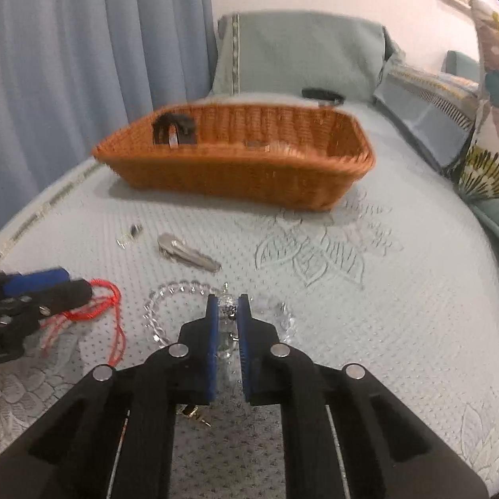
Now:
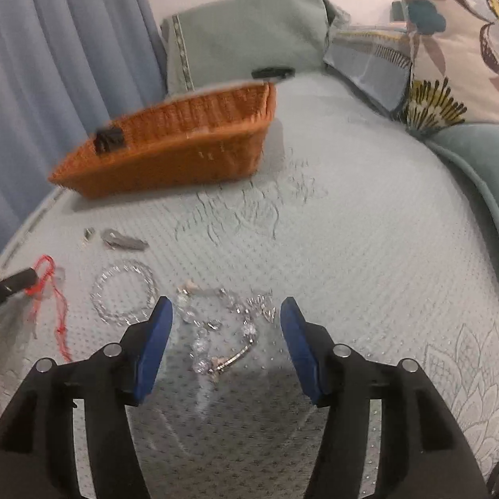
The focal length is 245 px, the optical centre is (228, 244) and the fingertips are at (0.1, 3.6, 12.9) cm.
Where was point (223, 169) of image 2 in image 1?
[307, 198]
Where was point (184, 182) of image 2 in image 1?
[258, 199]
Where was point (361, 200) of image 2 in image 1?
[429, 260]
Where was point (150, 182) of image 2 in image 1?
[217, 189]
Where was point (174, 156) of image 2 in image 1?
[258, 170]
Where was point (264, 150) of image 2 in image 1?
[351, 188]
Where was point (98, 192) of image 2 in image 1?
[147, 183]
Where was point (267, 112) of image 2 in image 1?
[369, 154]
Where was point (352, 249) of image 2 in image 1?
[425, 308]
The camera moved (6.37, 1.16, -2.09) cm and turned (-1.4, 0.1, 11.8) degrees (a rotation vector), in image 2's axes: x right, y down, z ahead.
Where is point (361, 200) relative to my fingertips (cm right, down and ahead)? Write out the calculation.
In image 1: (429, 260)
Lens distortion: too large to triangulate
Depth by eye ~ 18.3 cm
Right of the camera ~ 11.2 cm
Down from the camera ~ -3.8 cm
From the fingertips = (right, down, depth) - fingertips = (11.2, -3.8, 18.3) - (0.1, 3.6, 12.9) = (11.1, -7.4, 5.4) cm
Between the fingers? no
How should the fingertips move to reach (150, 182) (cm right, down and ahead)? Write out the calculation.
In image 1: (217, 189)
Lens distortion: too large to triangulate
Depth by eye ~ 24.7 cm
Right of the camera ~ -8.4 cm
Down from the camera ~ -6.7 cm
From the fingertips = (right, down, depth) - fingertips = (-8.4, -6.7, 24.7) - (0.1, 3.6, 12.9) = (-8.5, -10.3, 11.8) cm
Between the fingers? no
